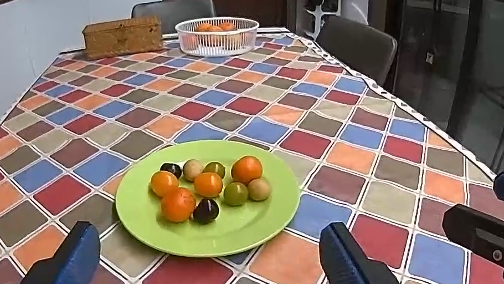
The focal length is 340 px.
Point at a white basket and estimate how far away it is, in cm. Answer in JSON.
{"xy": [236, 40], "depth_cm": 95.3}
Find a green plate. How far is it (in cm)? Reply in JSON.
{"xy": [242, 228], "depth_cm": 35.7}
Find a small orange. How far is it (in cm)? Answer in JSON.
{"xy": [248, 168], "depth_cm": 41.0}
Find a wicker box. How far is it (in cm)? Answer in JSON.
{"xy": [116, 38], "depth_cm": 102.0}
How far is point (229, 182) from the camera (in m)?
0.435
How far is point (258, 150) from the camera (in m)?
0.476
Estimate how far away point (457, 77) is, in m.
1.350
